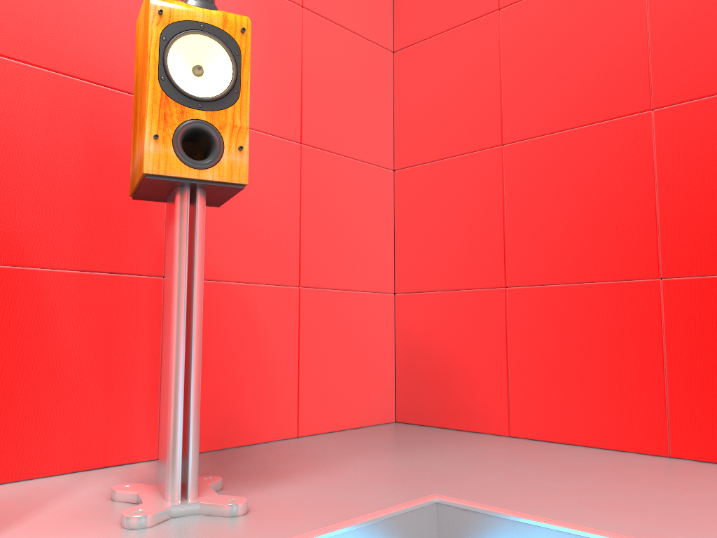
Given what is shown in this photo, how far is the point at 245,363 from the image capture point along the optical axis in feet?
6.32

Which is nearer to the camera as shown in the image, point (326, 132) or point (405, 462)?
point (405, 462)

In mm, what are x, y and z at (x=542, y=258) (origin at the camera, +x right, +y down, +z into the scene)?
(604, -36, 2039)

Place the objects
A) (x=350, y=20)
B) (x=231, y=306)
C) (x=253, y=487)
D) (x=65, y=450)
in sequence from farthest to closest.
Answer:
(x=350, y=20) > (x=231, y=306) > (x=65, y=450) > (x=253, y=487)

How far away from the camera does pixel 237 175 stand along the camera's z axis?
1.25 meters

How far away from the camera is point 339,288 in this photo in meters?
2.24

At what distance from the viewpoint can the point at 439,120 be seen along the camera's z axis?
2.38 m

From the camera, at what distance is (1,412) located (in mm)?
1427

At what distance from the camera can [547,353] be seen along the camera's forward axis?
200 centimetres

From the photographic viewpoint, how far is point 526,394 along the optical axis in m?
2.04

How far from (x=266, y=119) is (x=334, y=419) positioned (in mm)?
1053

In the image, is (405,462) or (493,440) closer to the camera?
(405,462)

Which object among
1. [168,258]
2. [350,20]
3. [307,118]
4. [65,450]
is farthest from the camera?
[350,20]

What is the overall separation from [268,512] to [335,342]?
1037 mm

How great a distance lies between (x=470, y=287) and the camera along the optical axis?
222 cm

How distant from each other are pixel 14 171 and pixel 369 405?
141 centimetres

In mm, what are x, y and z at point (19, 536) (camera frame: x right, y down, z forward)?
(-575, 454, 1055)

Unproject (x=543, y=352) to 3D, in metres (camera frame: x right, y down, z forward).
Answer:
(0.60, 0.27, 2.01)

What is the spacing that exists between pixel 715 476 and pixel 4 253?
1.78 metres

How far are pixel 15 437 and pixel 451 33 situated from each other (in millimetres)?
1960

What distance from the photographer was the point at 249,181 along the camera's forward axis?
199 cm

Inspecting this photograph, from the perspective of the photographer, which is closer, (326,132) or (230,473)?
(230,473)

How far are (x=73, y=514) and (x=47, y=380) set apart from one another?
1.42 feet
